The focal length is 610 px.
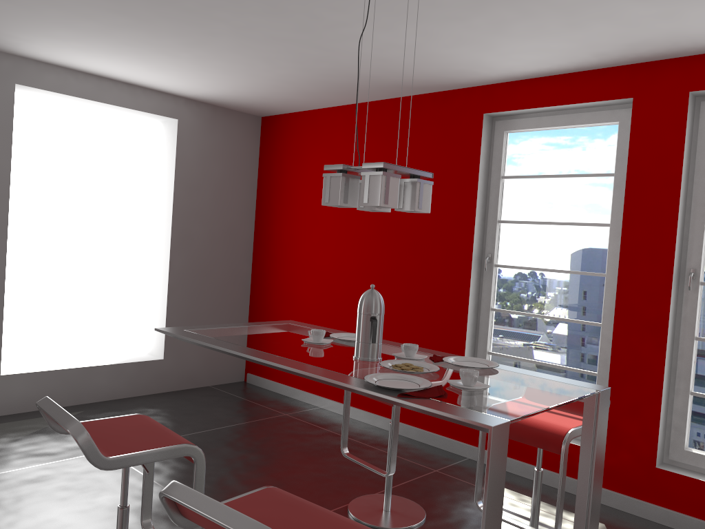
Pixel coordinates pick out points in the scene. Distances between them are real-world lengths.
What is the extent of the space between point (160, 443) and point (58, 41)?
121 inches

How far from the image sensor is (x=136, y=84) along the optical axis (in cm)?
497

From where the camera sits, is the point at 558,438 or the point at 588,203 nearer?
the point at 558,438

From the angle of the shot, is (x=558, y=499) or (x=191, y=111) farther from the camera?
(x=191, y=111)

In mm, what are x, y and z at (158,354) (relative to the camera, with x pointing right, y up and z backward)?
(-1734, -801, -5445)

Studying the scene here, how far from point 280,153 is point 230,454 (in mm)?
2887

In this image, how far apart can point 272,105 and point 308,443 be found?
2909 mm

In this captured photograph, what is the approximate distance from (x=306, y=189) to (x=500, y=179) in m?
1.90

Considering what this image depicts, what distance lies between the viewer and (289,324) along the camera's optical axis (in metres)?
3.11

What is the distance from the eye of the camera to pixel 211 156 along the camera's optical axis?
558 cm

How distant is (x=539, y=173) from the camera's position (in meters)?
4.09

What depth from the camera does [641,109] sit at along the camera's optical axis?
354cm

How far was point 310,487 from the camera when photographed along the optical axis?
356cm

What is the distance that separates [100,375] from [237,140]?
7.94 ft

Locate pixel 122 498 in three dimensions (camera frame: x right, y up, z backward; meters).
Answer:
(-0.78, -0.79, -2.07)

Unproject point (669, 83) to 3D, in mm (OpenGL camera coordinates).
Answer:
(1785, 1017, -3437)

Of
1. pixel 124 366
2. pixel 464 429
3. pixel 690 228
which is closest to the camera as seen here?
pixel 690 228

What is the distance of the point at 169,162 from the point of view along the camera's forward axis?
5383mm

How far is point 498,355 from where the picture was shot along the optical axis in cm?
427

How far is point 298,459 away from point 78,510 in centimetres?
139

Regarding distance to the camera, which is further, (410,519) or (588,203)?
(588,203)

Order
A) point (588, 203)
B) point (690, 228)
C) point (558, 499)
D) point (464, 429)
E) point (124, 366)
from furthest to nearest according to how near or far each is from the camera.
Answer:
1. point (124, 366)
2. point (464, 429)
3. point (588, 203)
4. point (690, 228)
5. point (558, 499)

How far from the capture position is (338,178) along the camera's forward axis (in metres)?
2.30
